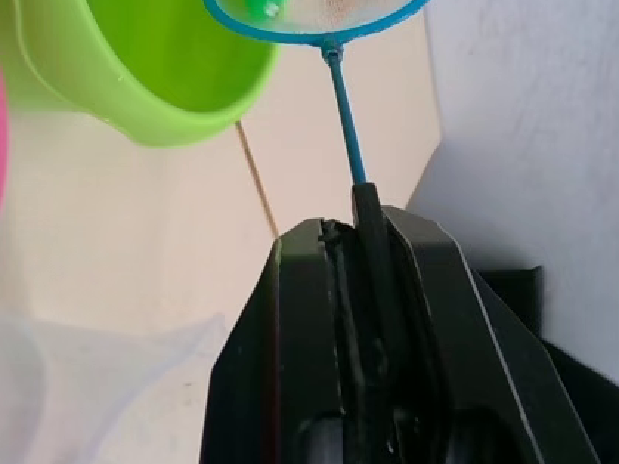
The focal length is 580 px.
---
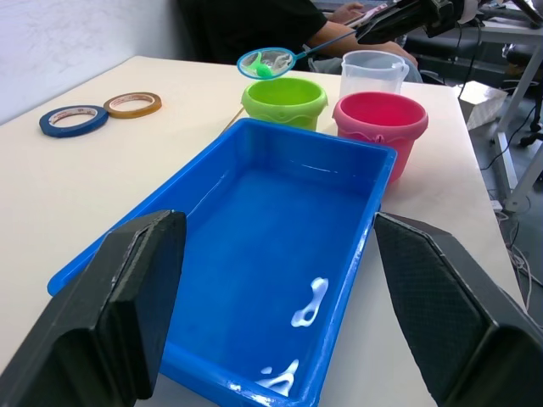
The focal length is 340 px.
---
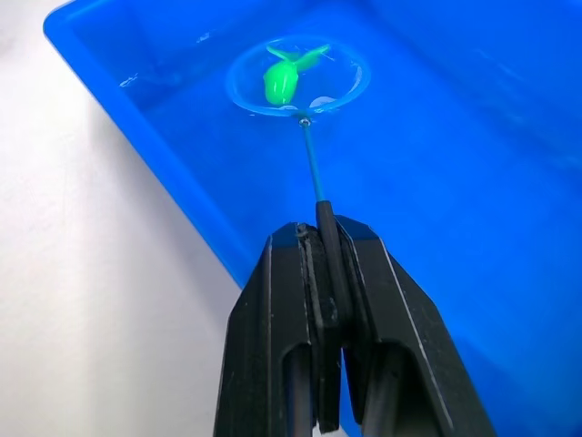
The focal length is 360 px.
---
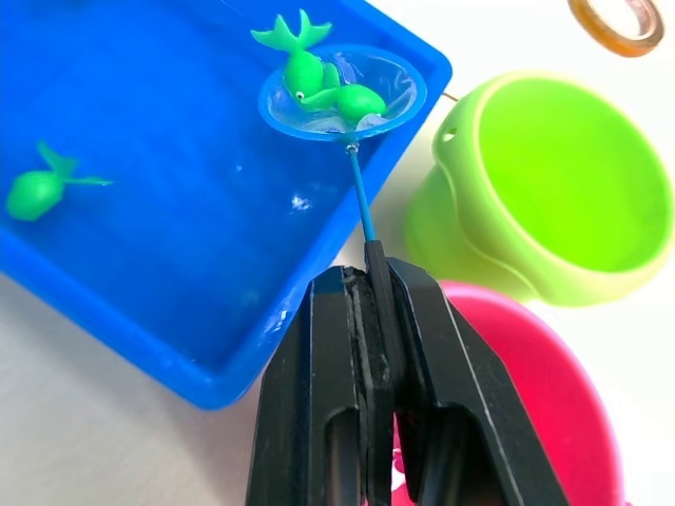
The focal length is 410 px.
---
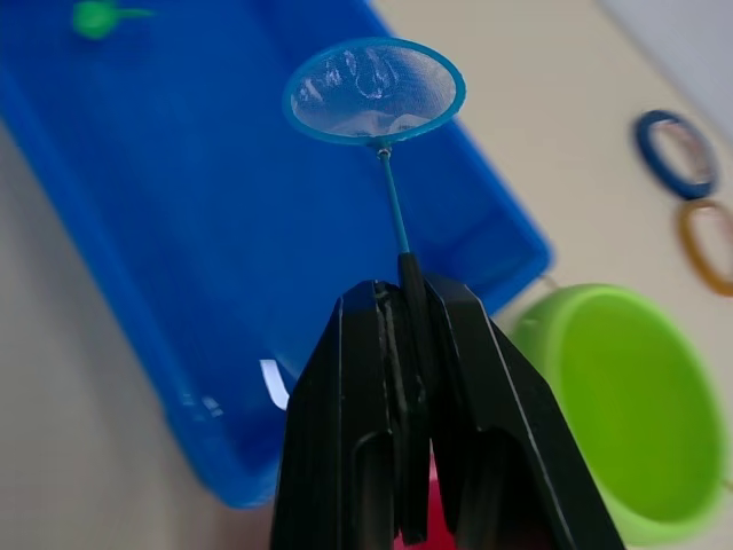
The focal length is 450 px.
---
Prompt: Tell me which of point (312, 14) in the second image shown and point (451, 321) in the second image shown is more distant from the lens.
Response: point (312, 14) in the second image shown

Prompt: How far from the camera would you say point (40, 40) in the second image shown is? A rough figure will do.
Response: 24 in

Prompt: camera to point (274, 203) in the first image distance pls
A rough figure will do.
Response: 16 in

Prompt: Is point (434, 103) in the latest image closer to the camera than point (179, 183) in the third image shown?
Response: no

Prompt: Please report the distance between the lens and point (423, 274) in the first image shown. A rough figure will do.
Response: 3 in

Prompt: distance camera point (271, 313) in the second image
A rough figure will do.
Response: 10 in

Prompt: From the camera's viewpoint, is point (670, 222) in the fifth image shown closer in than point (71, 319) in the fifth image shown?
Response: no

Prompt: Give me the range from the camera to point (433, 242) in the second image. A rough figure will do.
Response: 3 in

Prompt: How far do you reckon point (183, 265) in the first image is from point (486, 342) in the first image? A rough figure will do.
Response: 11 in

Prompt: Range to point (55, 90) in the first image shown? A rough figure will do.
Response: 7 in

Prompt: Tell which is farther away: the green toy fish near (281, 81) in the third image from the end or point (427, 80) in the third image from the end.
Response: point (427, 80) in the third image from the end

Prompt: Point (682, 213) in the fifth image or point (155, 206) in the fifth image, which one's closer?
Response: point (155, 206) in the fifth image

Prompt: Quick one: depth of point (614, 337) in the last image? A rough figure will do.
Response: 9 in

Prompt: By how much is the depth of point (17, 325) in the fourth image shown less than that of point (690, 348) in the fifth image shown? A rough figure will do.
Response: 2 in

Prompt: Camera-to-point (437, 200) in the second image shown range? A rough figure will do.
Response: 15 in

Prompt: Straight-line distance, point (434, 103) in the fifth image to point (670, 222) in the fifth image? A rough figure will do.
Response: 13 in

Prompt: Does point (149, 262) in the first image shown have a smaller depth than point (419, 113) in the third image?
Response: no

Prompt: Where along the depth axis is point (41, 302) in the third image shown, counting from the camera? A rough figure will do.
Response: 7 in

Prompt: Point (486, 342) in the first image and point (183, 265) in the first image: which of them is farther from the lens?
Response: point (183, 265) in the first image

